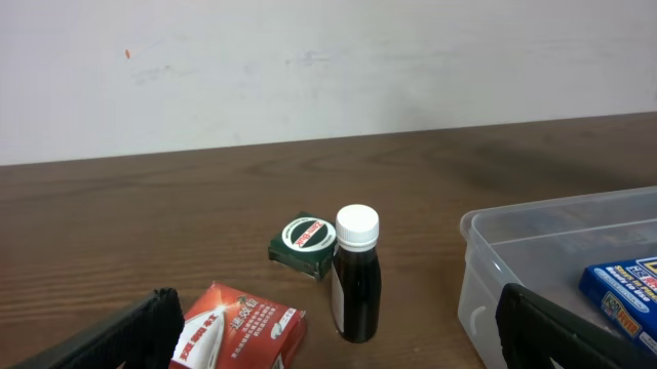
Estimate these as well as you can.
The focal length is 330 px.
### What's the fingertip-to-target distance if the target is the blue box at [617, 283]? No need to be exact.
The blue box at [617, 283] lies roughly 30 cm from the fingertips.

### How far must the end effector move forward until its tips are level with the white cap? No need to be exact.
In the pointing direction, the distance still to close between the jaws and the white cap is 12 cm.

### How much more forward travel do the fingers need to be level with the small green box at [302, 246]? No need to be exact.
Measured along the approach axis, the fingertips are short of the small green box at [302, 246] by 20 cm.

### Before grasping the white cap, does the gripper need to go left? True or false?
false

### Which way is the small green box at [302, 246] from the gripper, left or right?
With respect to the fingers, the small green box at [302, 246] is located on the left.

